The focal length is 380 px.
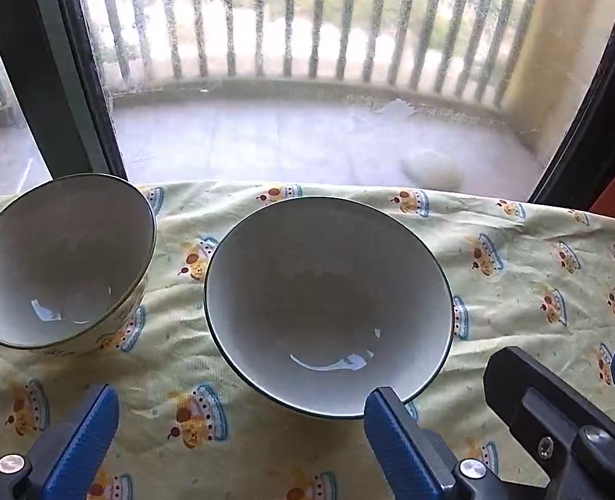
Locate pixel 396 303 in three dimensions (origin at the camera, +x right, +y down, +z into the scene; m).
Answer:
(0.052, 0.030, 0.217)

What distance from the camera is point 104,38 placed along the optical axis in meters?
0.372

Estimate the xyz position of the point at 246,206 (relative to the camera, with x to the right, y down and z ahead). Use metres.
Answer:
(-0.049, -0.035, 0.306)

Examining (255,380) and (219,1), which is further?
(219,1)

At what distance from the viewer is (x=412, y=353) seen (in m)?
0.192

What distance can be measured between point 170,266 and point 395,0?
411 mm

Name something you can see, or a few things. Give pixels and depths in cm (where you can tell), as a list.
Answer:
- window [296,41]
- small bowl [62,262]: 21.9 cm
- big bowl [329,305]: 22.7 cm

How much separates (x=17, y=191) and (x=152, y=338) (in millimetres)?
1587

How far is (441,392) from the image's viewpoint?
0.233 metres

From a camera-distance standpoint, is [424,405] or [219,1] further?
[219,1]

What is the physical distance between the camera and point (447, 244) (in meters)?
0.313

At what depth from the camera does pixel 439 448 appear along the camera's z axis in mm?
81

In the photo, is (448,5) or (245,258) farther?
(448,5)

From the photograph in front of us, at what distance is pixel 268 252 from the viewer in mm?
217

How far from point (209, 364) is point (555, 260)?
0.337 meters

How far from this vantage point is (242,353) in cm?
17.5

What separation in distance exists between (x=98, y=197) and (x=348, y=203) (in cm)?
16.2

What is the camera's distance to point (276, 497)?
0.594 feet
